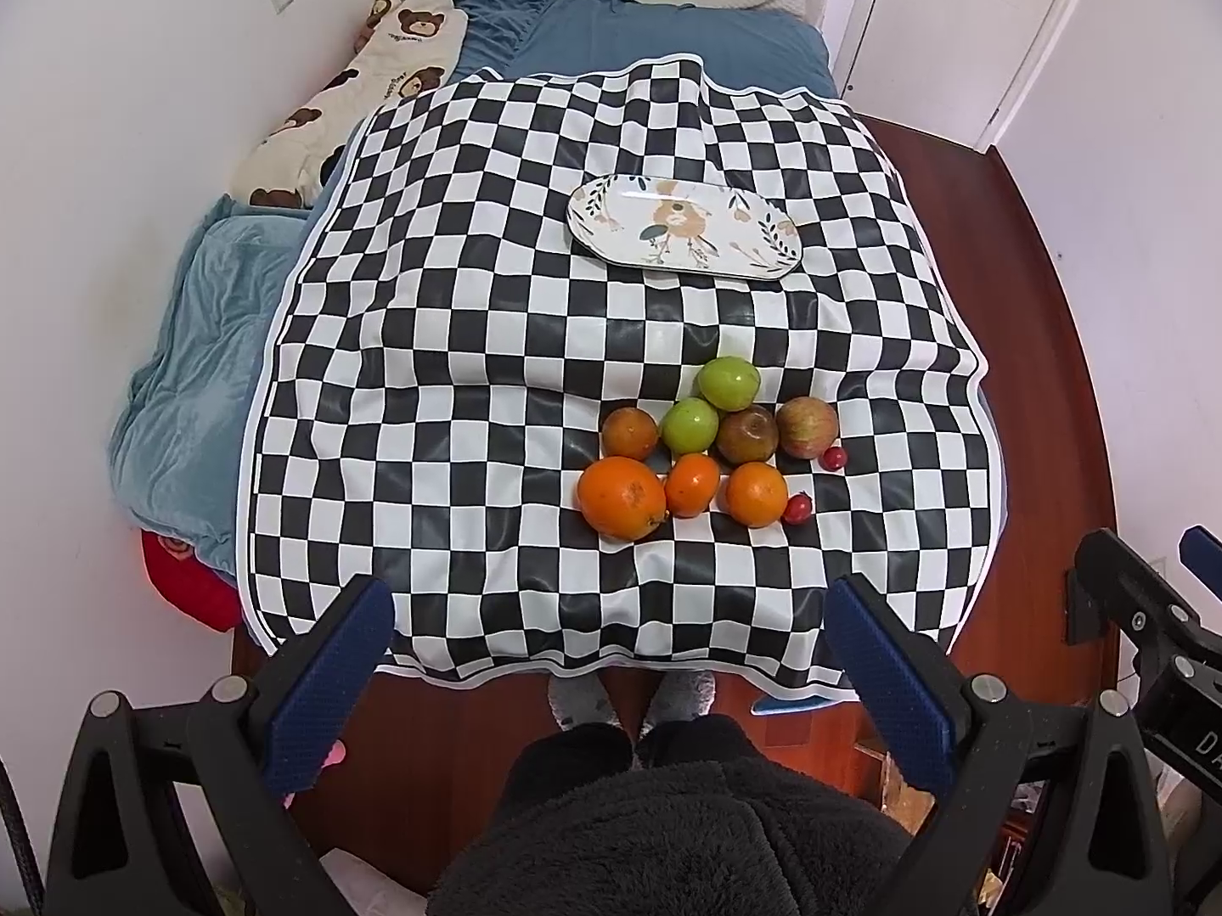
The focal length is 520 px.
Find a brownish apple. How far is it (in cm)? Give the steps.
Position in the image: (746, 435)
Edges: (715, 440), (776, 431)
Size in the image = √((776 - 715)² + (440 - 431)²) = 62 px
True size ≈ 6.4 cm
Distance = focal length · true size / size in the image = 520 · 6.4 / 62 = 53.7 cm
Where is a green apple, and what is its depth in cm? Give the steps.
Position in the image: (689, 425)
Edges: (660, 432), (718, 420)
Size in the image = √((718 - 660)² + (432 - 420)²) = 59 px
True size ≈ 5.9 cm
Distance = focal length · true size / size in the image = 520 · 5.9 / 59 = 52.0 cm
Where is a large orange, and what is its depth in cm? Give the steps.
Position in the image: (622, 497)
Edges: (589, 467), (653, 531)
Size in the image = √((653 - 589)² + (531 - 467)²) = 91 px
True size ≈ 8.4 cm
Distance = focal length · true size / size in the image = 520 · 8.4 / 91 = 48.0 cm
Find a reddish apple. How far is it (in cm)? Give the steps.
Position in the image: (808, 427)
Edges: (805, 396), (810, 459)
Size in the image = √((810 - 805)² + (459 - 396)²) = 63 px
True size ≈ 6.5 cm
Distance = focal length · true size / size in the image = 520 · 6.5 / 63 = 53.7 cm
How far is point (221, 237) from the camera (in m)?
0.850
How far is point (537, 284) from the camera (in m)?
0.507
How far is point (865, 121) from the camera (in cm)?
181.7
